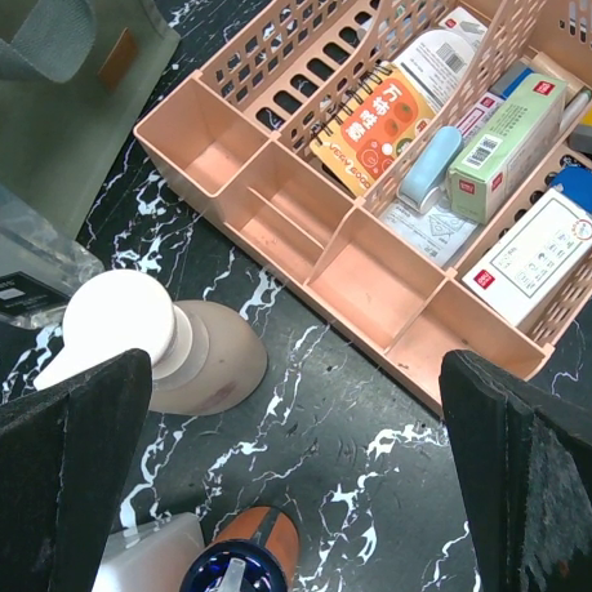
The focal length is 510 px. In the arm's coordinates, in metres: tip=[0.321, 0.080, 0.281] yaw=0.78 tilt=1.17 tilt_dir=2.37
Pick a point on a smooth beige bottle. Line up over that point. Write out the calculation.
Smooth beige bottle: pixel (207, 361)
Going straight down, the gripper lands at: (314, 416)
Error right in the image ≈ -0.055 m
Error up in the image ≈ 0.021 m
Image right, in the arm's axes = (cos(yaw), sin(yaw)) = (cos(0.78), sin(0.78)) = (0.711, 0.703)
Image up, in the arm's axes = (-sin(yaw), cos(yaw)) = (-0.703, 0.711)
Move = error right · image right + error up · image up = -0.055 · (0.711, 0.703) + 0.021 · (-0.703, 0.711) = (-0.054, -0.024) m
New position = tip + move = (0.321, 0.080) + (-0.054, -0.024) = (0.267, 0.056) m
Length of the move = √((-0.054)² + (-0.024)²) = 0.059 m
Lined up before moving (within 0.02 m)? 0.059 ≥ 0.02, so no
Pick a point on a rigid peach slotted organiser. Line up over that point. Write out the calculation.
Rigid peach slotted organiser: pixel (297, 207)
Going straight down, the gripper lands at: (314, 416)
Error right in the image ≈ -0.014 m
Error up in the image ≈ 0.170 m
Image right, in the arm's axes = (cos(yaw), sin(yaw)) = (cos(0.78), sin(0.78)) = (0.711, 0.703)
Image up, in the arm's axes = (-sin(yaw), cos(yaw)) = (-0.703, 0.711)
Move = error right · image right + error up · image up = -0.014 · (0.711, 0.703) + 0.170 · (-0.703, 0.711) = (-0.129, 0.111) m
New position = tip + move = (0.321, 0.080) + (-0.129, 0.111) = (0.192, 0.191) m
Length of the move = √((-0.129)² + 0.111²) = 0.170 m
Lined up before moving (within 0.02 m)? 0.170 ≥ 0.02, so no
